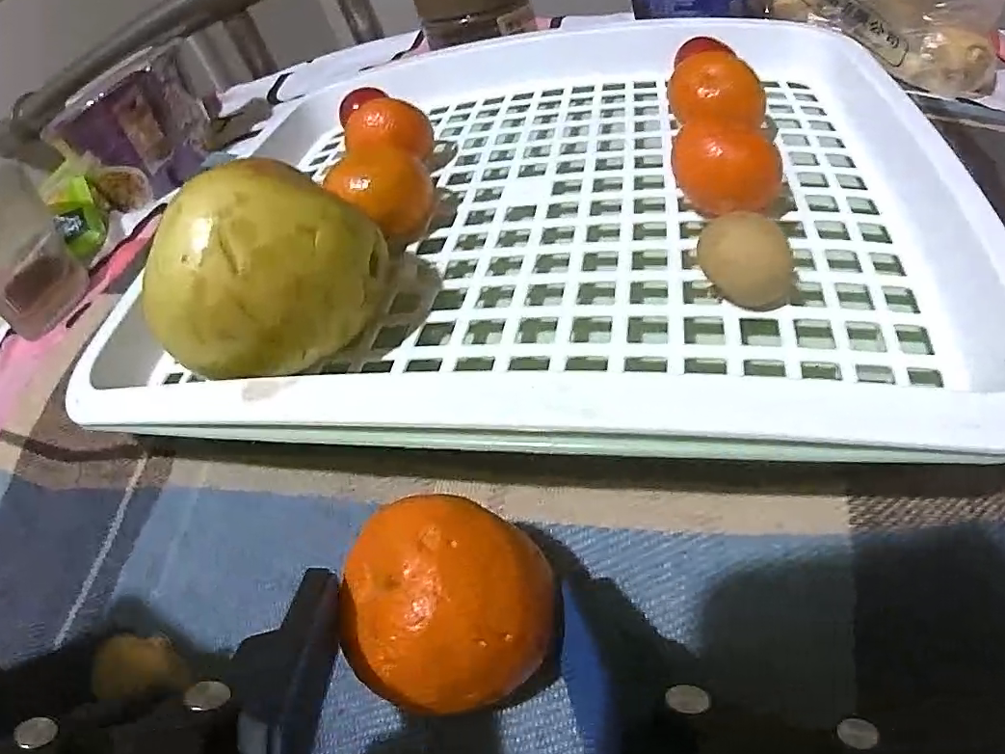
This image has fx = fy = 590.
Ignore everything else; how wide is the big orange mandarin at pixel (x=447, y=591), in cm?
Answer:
4.1 cm
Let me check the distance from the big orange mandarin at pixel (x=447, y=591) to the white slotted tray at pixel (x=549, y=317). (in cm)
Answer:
9.6 cm
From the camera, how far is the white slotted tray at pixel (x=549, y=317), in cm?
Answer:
16.8 cm
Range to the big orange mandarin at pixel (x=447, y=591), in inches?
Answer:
4.0 in
